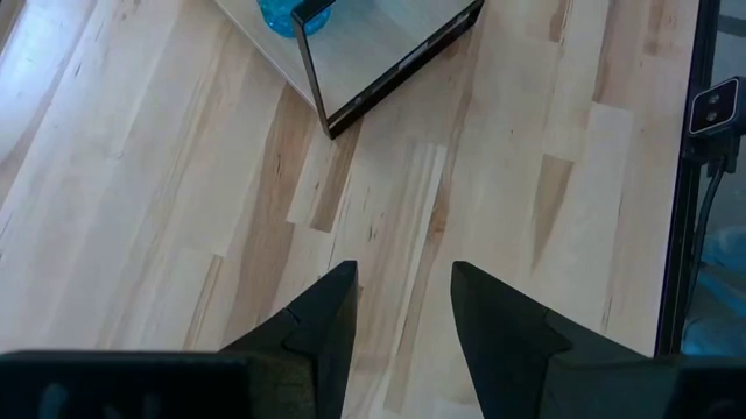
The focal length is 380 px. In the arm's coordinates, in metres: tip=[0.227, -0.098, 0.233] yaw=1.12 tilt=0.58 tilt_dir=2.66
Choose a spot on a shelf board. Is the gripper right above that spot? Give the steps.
Shelf board: pixel (377, 29)
Where the gripper would land: (382, 293)
Offset right in the picture ~ -0.005 m
Offset up in the picture ~ 0.238 m
Picture right, in the arm's axes = (cos(yaw), sin(yaw)) = (cos(1.12), sin(1.12)) = (0.436, 0.900)
Picture up, in the arm's axes = (-sin(yaw), cos(yaw)) = (-0.900, 0.436)
Move = offset right * picture right + offset up * picture up = -0.005 * (0.436, 0.900) + 0.238 * (-0.900, 0.436) = (-0.216, 0.099) m
New position = tip + move = (0.227, -0.098) + (-0.216, 0.099) = (0.011, 0.001) m
Length of the move = sqrt((-0.216)**2 + 0.099**2) = 0.238 m
Lined up (within 0.02 m)? 0.238 >= 0.02, so no
